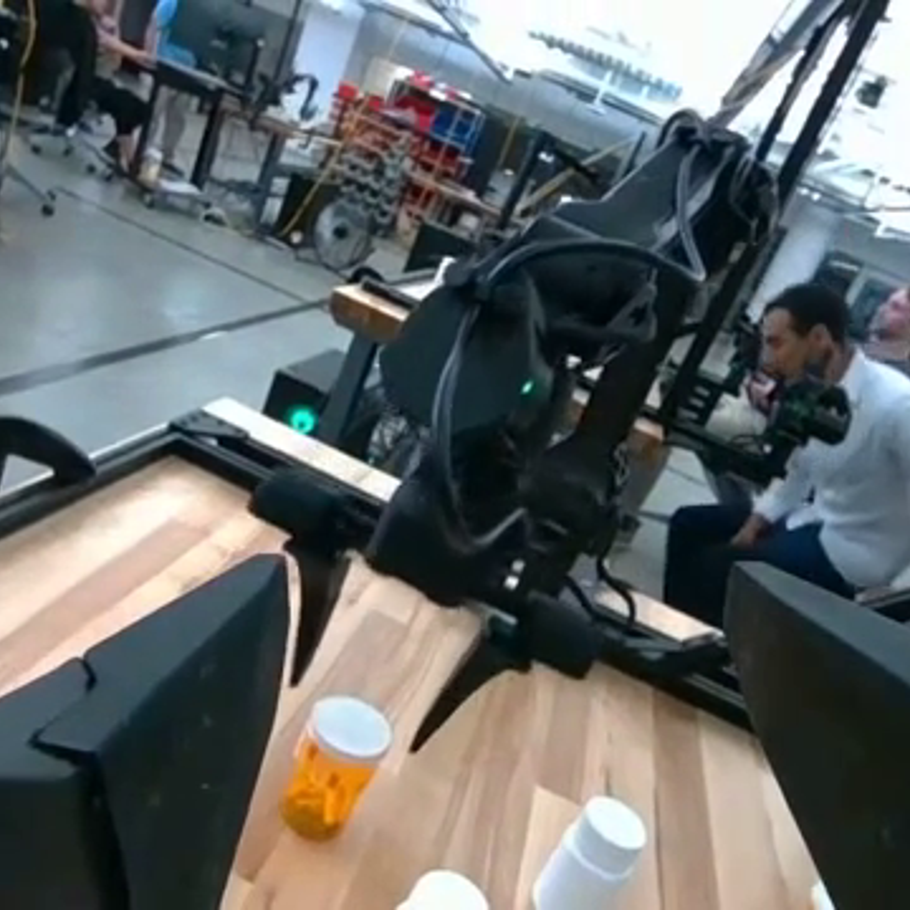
Prompt: Am I, at my fingertips, closer than 96 cm to the white cap at (610, 832)?
Response: yes

